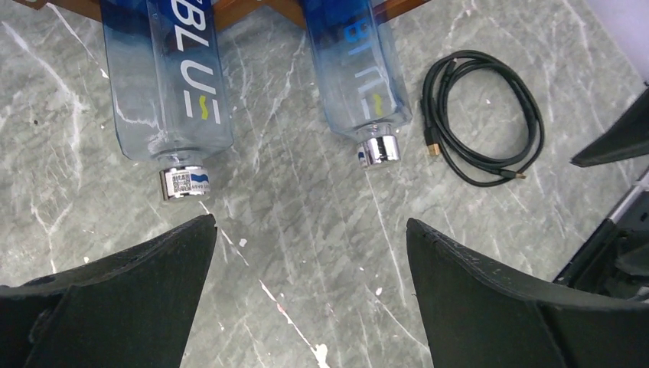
Side offset from my fingertips to the blue bottle at [170, 109]?
93 mm left.
Distance from the jaw tips to the blue bottle at [170, 109] along the approach axis?
~90 mm.
